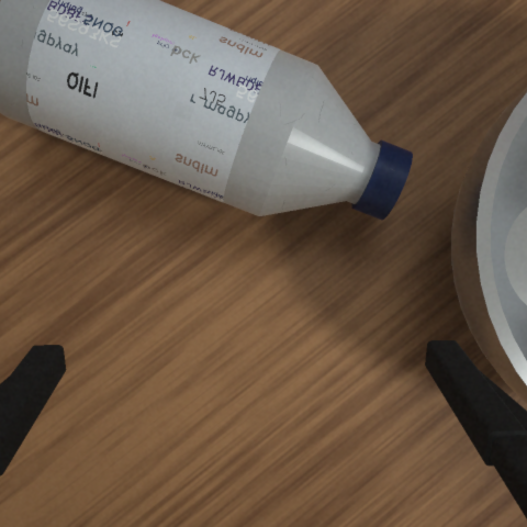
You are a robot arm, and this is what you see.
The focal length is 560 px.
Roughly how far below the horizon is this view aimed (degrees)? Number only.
86

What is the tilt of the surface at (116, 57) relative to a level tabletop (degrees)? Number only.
7

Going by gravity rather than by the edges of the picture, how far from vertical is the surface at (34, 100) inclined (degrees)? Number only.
37

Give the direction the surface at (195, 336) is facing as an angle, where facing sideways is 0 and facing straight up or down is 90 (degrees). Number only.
90

